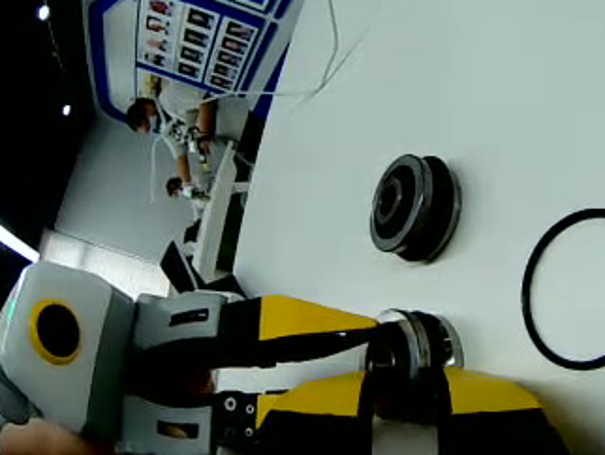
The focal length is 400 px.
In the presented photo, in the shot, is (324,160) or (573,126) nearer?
(573,126)

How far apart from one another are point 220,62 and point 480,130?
3.454m

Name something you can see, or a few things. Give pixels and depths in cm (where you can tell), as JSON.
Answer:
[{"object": "loose black rubber ring", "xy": [589, 286]}, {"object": "small silver metal wheel", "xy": [414, 346], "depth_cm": 12.5}]

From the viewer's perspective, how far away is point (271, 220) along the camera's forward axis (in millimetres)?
473

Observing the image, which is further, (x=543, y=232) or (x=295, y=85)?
(x=295, y=85)

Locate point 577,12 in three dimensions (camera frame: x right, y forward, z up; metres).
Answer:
(0.093, 0.099, 0.076)

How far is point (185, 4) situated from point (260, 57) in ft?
2.588

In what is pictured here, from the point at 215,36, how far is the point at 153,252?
7.272 ft

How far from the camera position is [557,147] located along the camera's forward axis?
0.338 feet

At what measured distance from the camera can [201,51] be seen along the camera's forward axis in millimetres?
3108

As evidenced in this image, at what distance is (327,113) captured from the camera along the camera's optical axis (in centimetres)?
36.2

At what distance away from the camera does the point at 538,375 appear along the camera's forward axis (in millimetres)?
92

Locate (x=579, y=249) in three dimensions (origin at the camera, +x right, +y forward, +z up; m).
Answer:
(0.074, 0.089, -0.008)

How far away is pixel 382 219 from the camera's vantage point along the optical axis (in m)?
0.161

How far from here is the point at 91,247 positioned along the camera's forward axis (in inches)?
152.72

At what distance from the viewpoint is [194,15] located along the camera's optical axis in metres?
2.733

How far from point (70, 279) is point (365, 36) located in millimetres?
300
